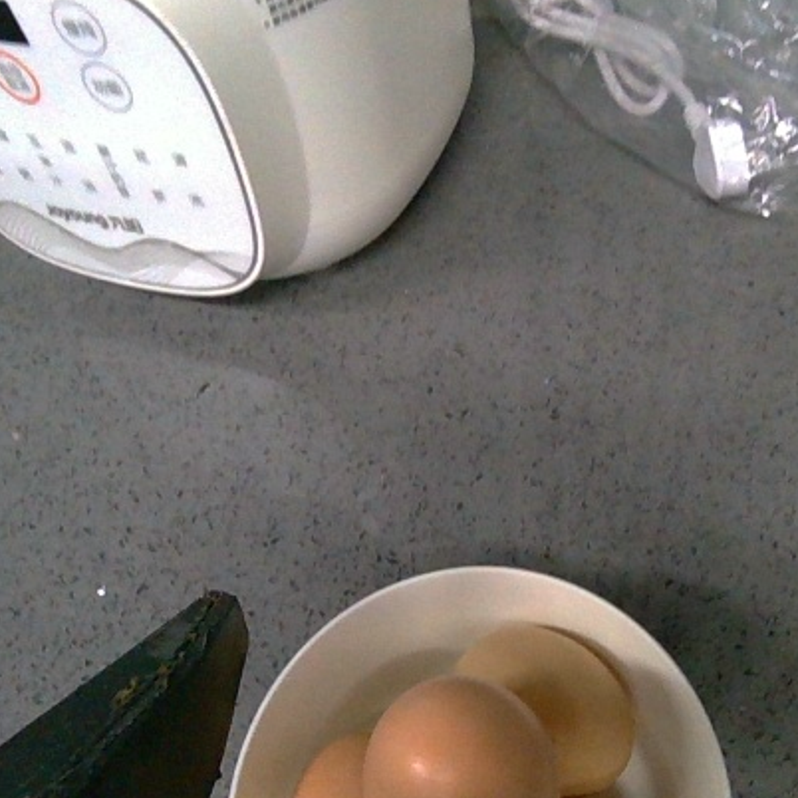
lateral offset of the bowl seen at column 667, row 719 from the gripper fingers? right: 3.7 cm
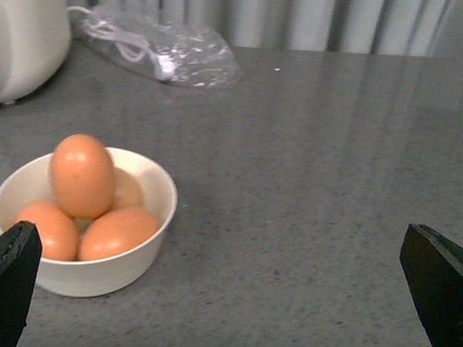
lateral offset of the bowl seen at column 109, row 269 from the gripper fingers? left: 4.8 cm
